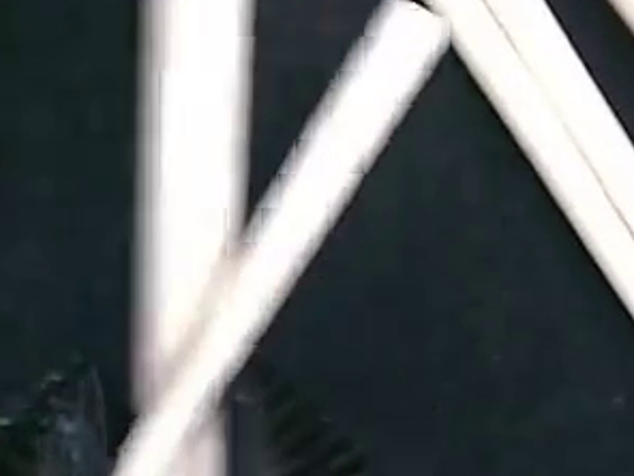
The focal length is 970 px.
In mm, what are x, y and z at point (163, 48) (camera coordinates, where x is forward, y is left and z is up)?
(115, 18, 23)

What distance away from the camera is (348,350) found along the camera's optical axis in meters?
0.135

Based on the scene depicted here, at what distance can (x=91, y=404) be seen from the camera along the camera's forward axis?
0.385ft

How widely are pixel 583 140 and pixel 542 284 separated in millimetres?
21

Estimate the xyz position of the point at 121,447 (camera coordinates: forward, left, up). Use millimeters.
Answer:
(124, 25, -27)

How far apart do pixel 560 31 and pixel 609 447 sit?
0.212 feet

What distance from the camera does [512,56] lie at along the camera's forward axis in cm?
12.8

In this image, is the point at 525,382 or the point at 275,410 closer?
the point at 275,410

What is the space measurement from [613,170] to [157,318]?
0.211 feet

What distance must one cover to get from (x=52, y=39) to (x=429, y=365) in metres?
0.069

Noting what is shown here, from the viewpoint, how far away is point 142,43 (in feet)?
0.376

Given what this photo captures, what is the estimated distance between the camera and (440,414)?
143 mm

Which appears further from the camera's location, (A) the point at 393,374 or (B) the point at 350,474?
(A) the point at 393,374

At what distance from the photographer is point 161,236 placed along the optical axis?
4.71 inches

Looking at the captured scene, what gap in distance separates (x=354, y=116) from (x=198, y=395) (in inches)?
1.60

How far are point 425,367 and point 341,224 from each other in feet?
0.083

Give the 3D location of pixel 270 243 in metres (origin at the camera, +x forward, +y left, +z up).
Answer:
(0.125, 0.006, -0.001)

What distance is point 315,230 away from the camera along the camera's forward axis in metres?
0.127

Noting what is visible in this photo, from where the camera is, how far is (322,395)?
13.5 centimetres

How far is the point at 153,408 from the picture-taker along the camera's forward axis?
0.122 m

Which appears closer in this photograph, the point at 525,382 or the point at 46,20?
the point at 46,20
